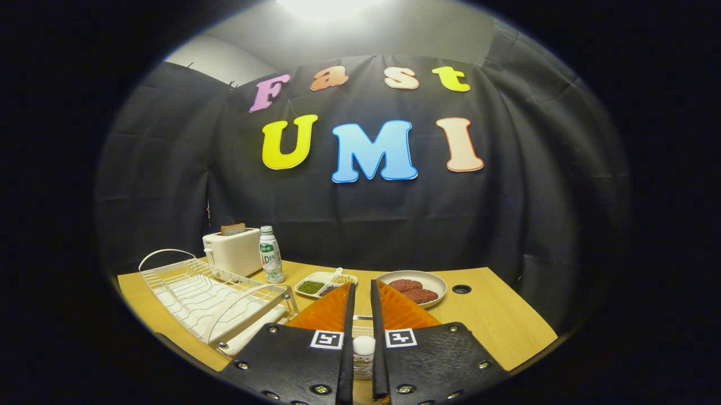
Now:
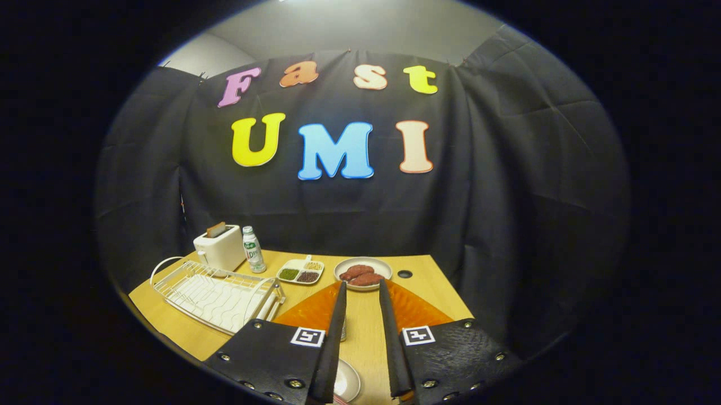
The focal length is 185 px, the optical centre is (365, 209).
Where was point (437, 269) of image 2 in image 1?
[501, 283]
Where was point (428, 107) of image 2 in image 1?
[465, 104]
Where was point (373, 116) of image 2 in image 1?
[410, 115]
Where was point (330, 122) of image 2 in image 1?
[365, 122]
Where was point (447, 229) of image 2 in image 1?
[504, 237]
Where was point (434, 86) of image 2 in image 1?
[466, 85]
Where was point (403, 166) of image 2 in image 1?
[450, 165]
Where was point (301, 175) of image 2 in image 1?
[335, 178]
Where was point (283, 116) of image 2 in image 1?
[315, 117]
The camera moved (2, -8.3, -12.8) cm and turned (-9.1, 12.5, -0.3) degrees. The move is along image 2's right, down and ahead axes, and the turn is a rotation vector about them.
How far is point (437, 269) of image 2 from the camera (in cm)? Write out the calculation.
Match in image 1: (501, 283)
Lens distortion: too large to triangulate
Estimated depth: about 62.3 cm
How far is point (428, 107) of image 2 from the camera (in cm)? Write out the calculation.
Match in image 1: (465, 104)
Lens distortion: too large to triangulate
Estimated depth: about 78.2 cm
